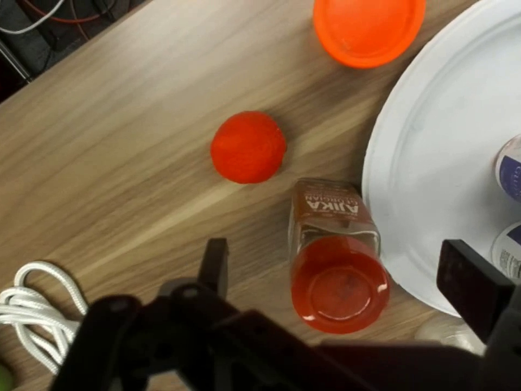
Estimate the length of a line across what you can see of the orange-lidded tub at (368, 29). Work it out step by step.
Real size ≈ 4.8 cm
Edge pixels: (316, 34), (417, 34)
Size in the image = 417 − 316 = 101 px
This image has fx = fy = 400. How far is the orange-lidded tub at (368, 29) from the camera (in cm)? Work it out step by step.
Depth = focal length × real size ÷ size in the image = 400 × 4.8 ÷ 101 = 19.0 cm
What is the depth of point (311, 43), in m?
0.24
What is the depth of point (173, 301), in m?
0.11
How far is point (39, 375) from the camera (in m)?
0.35
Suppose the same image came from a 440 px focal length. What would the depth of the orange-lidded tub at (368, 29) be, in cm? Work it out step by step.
Depth = focal length × real size ÷ size in the image = 440 × 4.8 ÷ 101 = 20.9 cm
